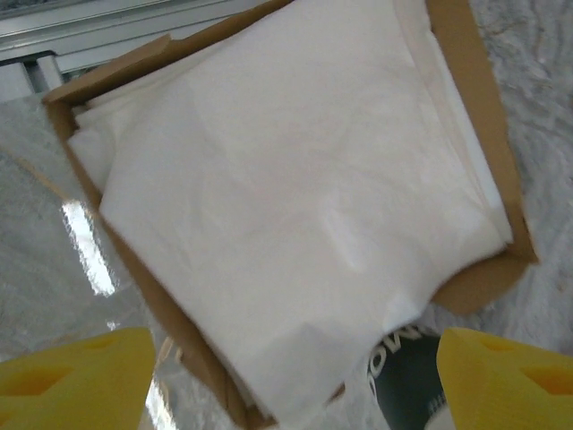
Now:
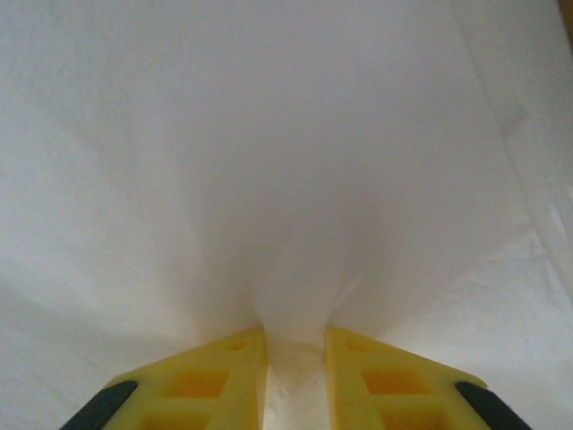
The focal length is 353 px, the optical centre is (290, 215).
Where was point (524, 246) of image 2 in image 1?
[438, 126]
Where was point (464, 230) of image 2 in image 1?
[416, 118]
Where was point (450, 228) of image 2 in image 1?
[411, 117]
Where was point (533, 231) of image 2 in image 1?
[441, 120]
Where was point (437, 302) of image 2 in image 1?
[409, 148]
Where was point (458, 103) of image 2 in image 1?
[411, 71]
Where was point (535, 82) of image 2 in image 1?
[435, 66]
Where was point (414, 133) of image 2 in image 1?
[397, 80]
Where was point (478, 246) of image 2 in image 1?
[422, 125]
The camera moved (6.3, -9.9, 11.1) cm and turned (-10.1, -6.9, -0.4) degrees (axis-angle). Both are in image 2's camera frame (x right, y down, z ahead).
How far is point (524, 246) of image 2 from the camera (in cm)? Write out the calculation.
Match in image 1: (438, 126)
Lens distortion: small
Corrected for the turn = (438, 126) rotated by (10.1, 6.9, 0.4) degrees = (504, 49)
Parallax in y = 49 - 246 = -197 px
Pixels from centre = 49 - 215 = -166 px
Depth = (focal length * move down - pixels from centre * move ahead) / parallax = (353 * (-9.9) - (-166) * 11.1) / (-197) = (-3494.7 - (-1842.6)) / (-197) = -1652.1 / (-197) = 8.4 cm
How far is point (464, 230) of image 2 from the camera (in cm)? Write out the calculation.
Match in image 1: (416, 118)
Lens distortion: small
Corrected for the turn = (416, 118) rotated by (10.1, 6.9, 0.4) degrees = (479, 40)
Parallax in y = 40 - 230 = -190 px
Pixels from centre = 40 - 215 = -175 px
Depth = (focal length * move down - pixels from centre * move ahead) / parallax = (353 * (-9.9) - (-175) * 11.1) / (-190) = (-3494.7 - (-1942.5)) / (-190) = -1552.2 / (-190) = 8.2 cm
